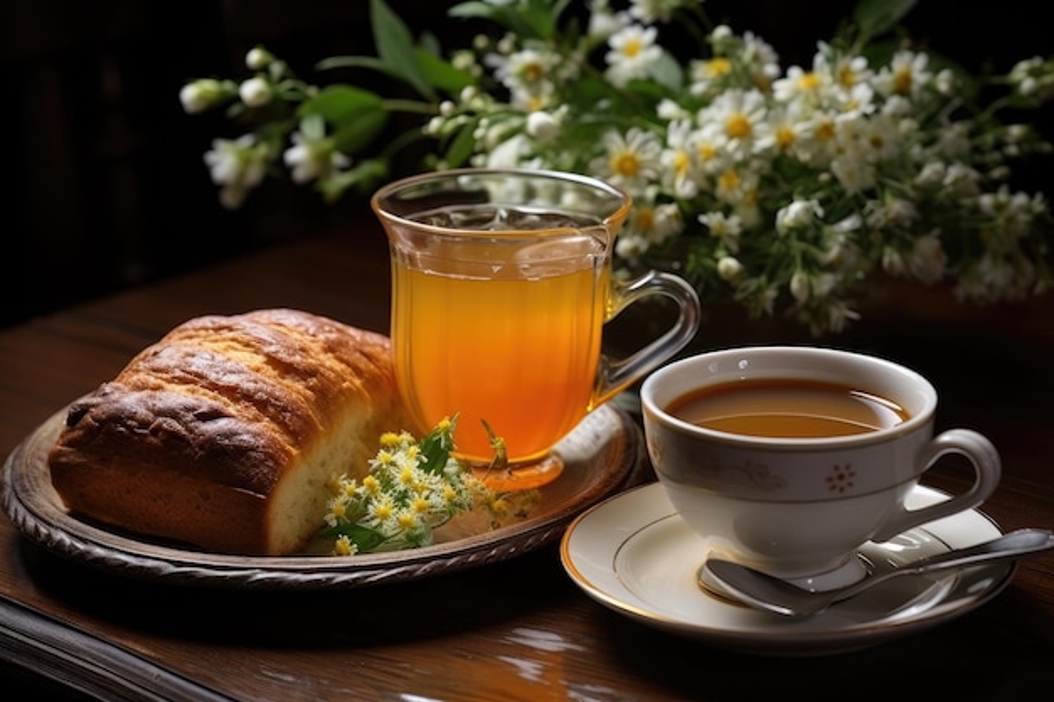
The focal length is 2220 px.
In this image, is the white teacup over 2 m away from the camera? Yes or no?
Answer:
no
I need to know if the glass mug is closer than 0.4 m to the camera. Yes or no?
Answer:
no
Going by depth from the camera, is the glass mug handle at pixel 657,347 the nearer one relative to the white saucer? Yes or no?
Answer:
no
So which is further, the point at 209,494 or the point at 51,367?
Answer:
the point at 51,367
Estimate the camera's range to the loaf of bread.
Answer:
roughly 0.775 m
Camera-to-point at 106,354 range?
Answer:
roughly 1.007 m
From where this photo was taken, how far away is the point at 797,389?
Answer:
roughly 0.763 m
